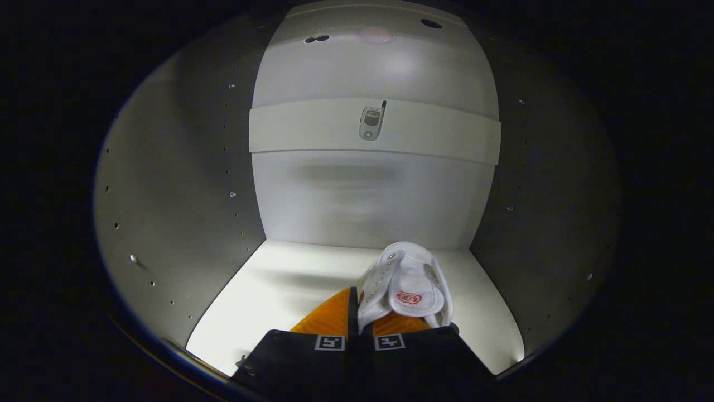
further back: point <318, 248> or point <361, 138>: Point <318, 248>
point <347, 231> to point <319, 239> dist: 4.5 cm
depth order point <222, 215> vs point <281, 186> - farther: Point <281, 186>
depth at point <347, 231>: 25.1 cm
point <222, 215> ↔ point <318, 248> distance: 13.9 cm
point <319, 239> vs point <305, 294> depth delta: 9.4 cm
